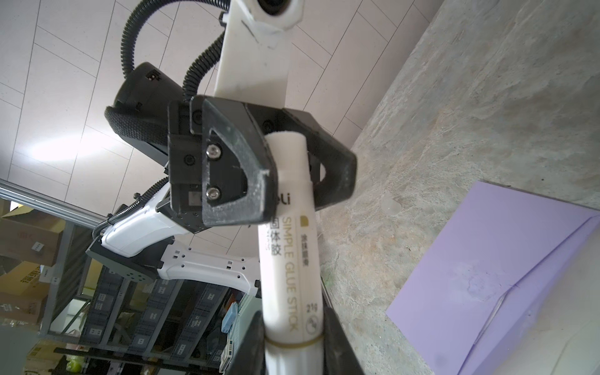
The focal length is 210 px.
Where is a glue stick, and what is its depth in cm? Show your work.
Position in the image: (289, 260)
Opposite edges: (259, 255), (318, 252)
Size in pixels = sqrt((318 - 259)^2 + (255 - 252)^2) = 59 px
Real size ≈ 2.3 cm
Depth = focal length * real size / size in pixels = 210 * 2.3 / 59 = 8.2 cm
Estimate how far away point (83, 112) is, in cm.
56.5
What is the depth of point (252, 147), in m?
0.072
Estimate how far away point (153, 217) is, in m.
0.277
